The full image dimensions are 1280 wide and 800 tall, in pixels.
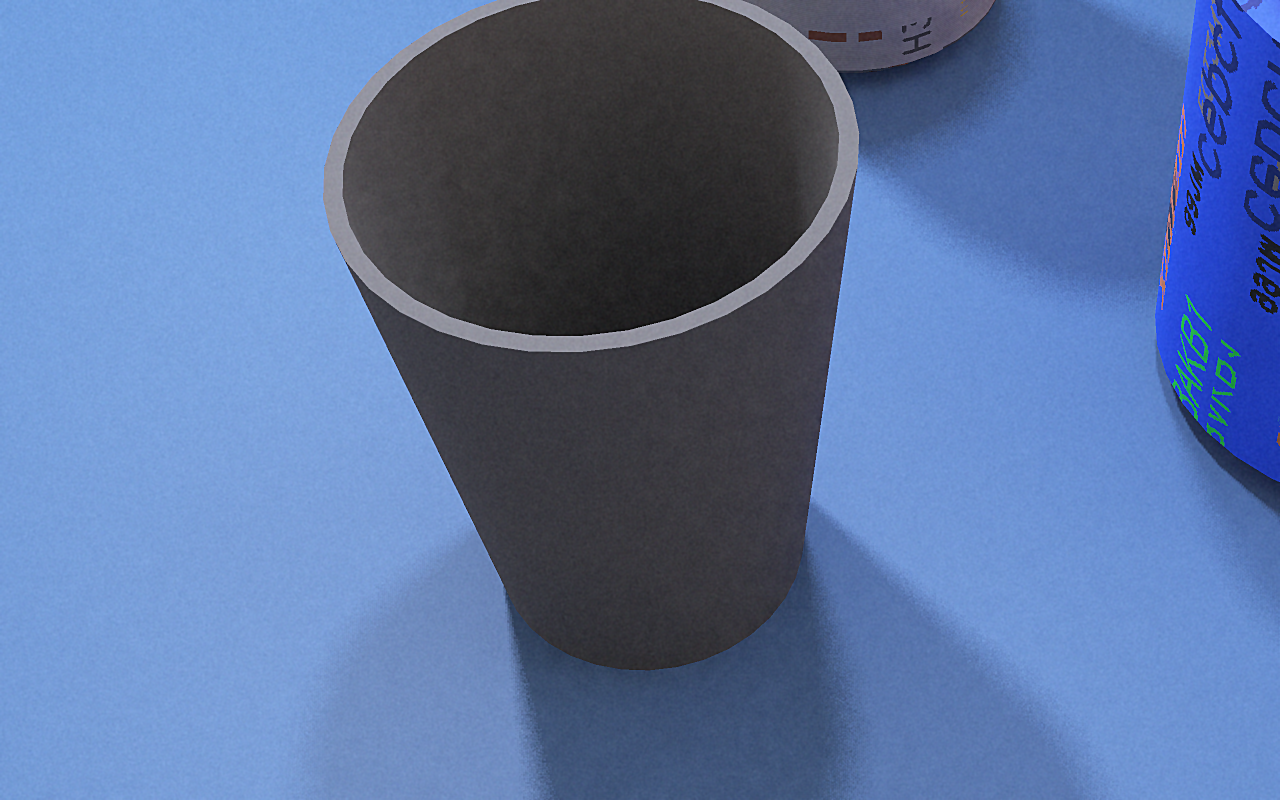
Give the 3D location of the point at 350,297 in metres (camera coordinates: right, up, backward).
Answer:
(-0.061, 0.022, -0.445)

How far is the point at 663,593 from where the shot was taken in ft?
1.16

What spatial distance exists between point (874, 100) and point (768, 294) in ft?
0.60

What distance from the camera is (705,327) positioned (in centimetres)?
29.5

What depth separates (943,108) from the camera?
46.4cm

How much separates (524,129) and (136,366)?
0.12 metres

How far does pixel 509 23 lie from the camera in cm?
34.5

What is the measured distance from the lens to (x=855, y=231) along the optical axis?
17.43 inches

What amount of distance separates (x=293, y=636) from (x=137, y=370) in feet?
0.26

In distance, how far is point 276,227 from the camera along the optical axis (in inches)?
18.14

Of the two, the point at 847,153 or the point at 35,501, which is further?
the point at 35,501

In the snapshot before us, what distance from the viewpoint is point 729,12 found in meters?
0.34

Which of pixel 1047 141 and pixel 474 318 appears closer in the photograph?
pixel 474 318

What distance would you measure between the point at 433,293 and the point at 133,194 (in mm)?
142

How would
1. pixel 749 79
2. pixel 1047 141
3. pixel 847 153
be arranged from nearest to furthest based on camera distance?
pixel 847 153 → pixel 749 79 → pixel 1047 141

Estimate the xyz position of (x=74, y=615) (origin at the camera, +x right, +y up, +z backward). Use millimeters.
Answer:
(-107, -41, -397)

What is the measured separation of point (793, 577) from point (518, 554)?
58 millimetres

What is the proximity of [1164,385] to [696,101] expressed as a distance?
0.384 feet

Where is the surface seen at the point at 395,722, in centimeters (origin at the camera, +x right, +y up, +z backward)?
(-4.4, -5.8, -37.5)

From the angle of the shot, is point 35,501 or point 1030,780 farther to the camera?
point 35,501

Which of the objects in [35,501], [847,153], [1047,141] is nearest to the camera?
[847,153]

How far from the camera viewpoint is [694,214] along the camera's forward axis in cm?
37.1

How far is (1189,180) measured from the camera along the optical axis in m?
0.37
